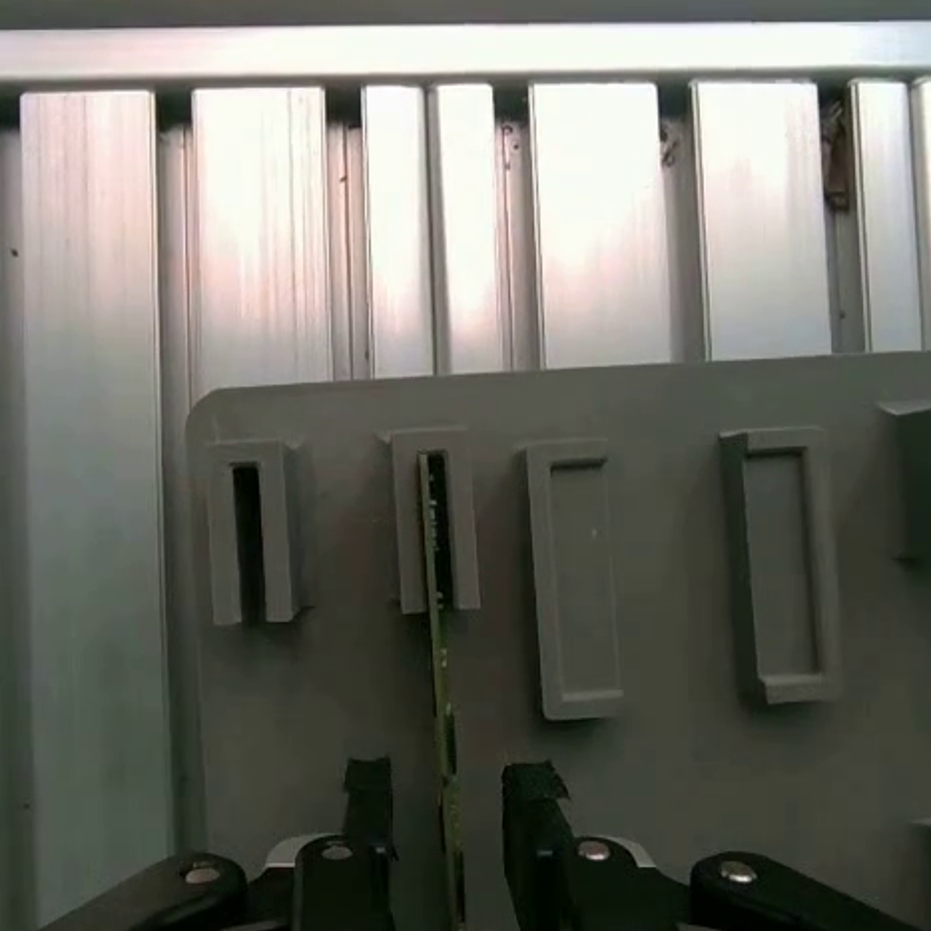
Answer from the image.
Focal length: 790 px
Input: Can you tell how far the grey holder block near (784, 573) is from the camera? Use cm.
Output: 16.8
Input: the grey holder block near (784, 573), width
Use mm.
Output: 21
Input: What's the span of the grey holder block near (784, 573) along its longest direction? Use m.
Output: 0.058
